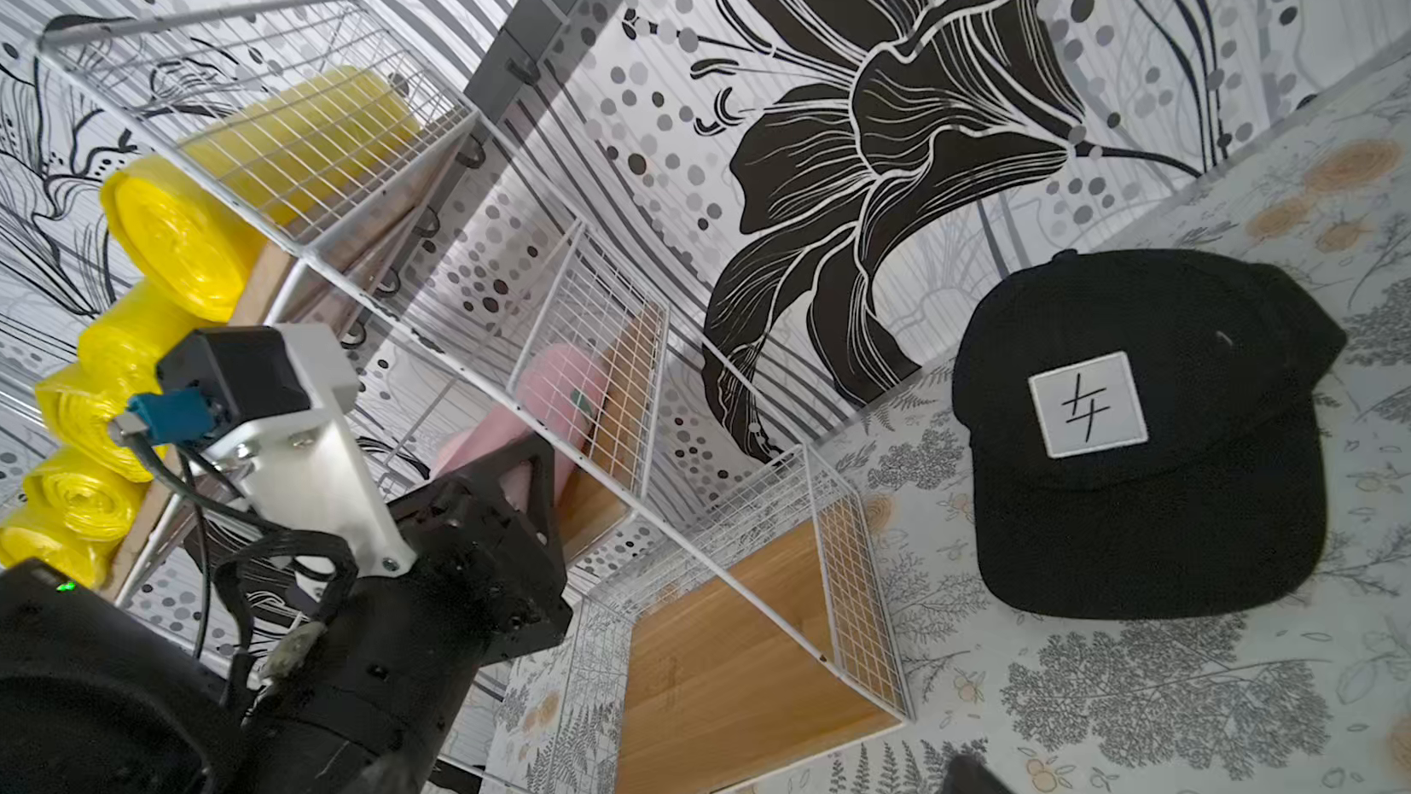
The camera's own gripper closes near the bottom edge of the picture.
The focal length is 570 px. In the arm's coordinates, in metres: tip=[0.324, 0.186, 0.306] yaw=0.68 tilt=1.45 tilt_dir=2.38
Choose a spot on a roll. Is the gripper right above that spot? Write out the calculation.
Roll: pixel (72, 486)
Going straight down, the gripper lands: below the image
Gap right in the image ≈ -0.267 m
Gap up in the image ≈ 0.172 m
Image right, in the arm's axes = (cos(yaw), sin(yaw)) = (cos(0.68), sin(0.68)) = (0.778, 0.629)
Image up, in the arm's axes = (-sin(yaw), cos(yaw)) = (-0.629, 0.778)
Move = gap right * image right + gap up * image up = -0.267 * (0.778, 0.629) + 0.172 * (-0.629, 0.778) = (-0.316, -0.034) m
Target = tip + move = (0.324, 0.186) + (-0.316, -0.034) = (0.008, 0.152) m
Distance to move = sqrt((-0.316)^2 + (-0.034)^2) = 0.318 m
Lined up (within 0.02 m)? 0.318 >= 0.02, so no
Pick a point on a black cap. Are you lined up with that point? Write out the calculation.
Black cap: pixel (1140, 364)
Going straight down, the gripper lands: below the image
Gap right in the image ≈ 0.134 m
Gap up in the image ≈ 0.237 m
Image right, in the arm's axes = (cos(yaw), sin(yaw)) = (cos(0.68), sin(0.68)) = (0.778, 0.629)
Image up, in the arm's axes = (-sin(yaw), cos(yaw)) = (-0.629, 0.778)
Move = gap right * image right + gap up * image up = 0.134 * (0.778, 0.629) + 0.237 * (-0.629, 0.778) = (-0.045, 0.269) m
Target = tip + move = (0.324, 0.186) + (-0.045, 0.269) = (0.279, 0.455) m
Distance to move = sqrt((-0.045)^2 + 0.269^2) = 0.273 m
Lined up (within 0.02 m)? 0.273 >= 0.02, so no
